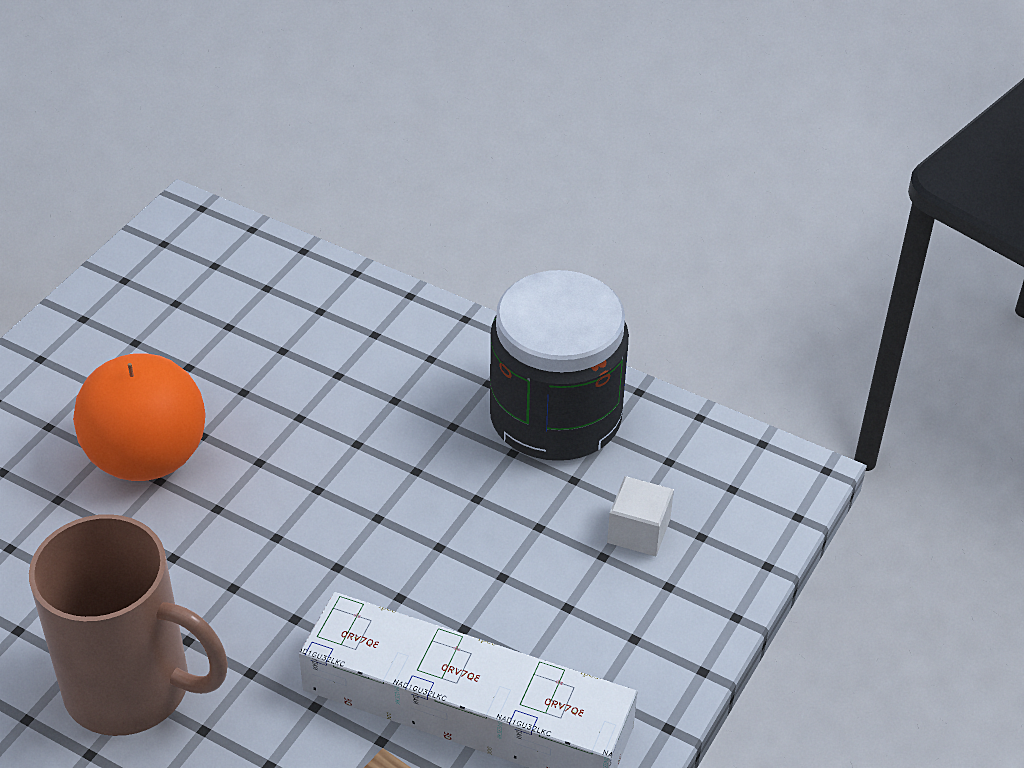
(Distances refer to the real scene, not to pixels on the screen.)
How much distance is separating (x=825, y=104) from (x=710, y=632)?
1.84 metres

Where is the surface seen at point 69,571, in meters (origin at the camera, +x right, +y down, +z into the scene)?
(-0.253, 0.107, 1.050)

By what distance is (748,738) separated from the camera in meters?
2.04

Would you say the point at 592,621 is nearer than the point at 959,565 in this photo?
Yes

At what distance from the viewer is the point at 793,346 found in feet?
8.09

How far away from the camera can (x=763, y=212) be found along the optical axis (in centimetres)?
265.4

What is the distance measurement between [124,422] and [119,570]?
0.378 feet

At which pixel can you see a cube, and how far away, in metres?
(640, 516), 1.141 metres

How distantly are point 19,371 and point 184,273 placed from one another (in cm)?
14.3

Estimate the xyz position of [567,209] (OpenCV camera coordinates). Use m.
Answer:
(0.080, -0.252, 2.652)

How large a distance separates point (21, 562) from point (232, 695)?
17.3 centimetres

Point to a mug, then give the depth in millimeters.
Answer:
(124, 647), 1007 millimeters

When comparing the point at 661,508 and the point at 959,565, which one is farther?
the point at 959,565

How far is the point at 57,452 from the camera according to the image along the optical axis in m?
1.21

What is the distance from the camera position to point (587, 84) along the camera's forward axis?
112.48 inches

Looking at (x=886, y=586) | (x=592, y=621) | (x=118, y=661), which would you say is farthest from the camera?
(x=886, y=586)

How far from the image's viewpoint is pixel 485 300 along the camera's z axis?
2518mm

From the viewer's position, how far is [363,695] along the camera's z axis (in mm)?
1065

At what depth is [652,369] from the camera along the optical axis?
7.977 ft
